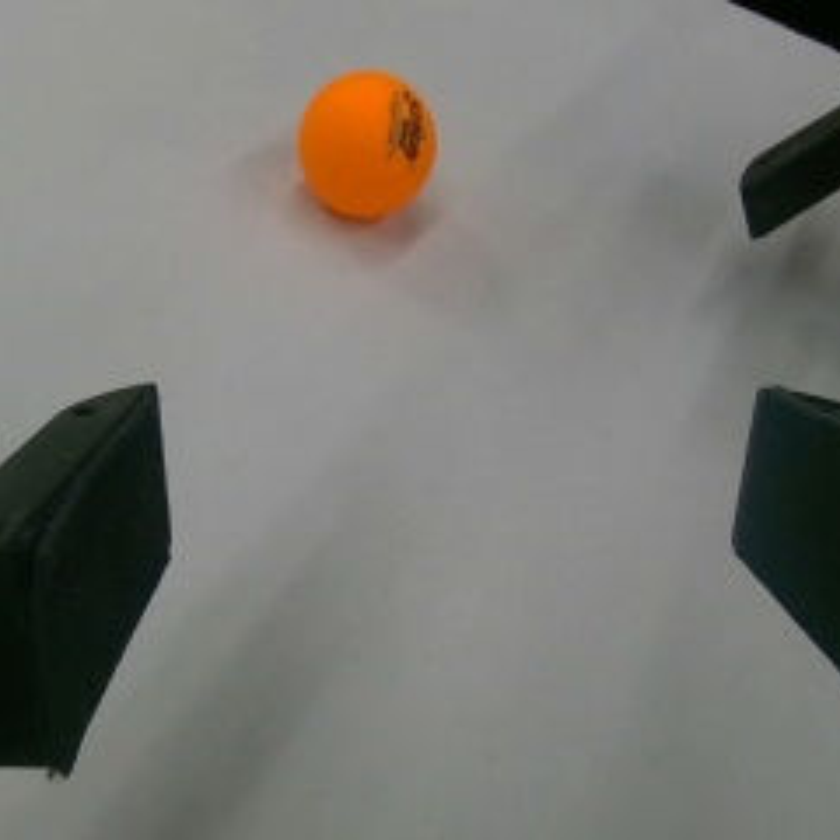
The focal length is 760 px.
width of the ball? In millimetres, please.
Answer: 38 millimetres
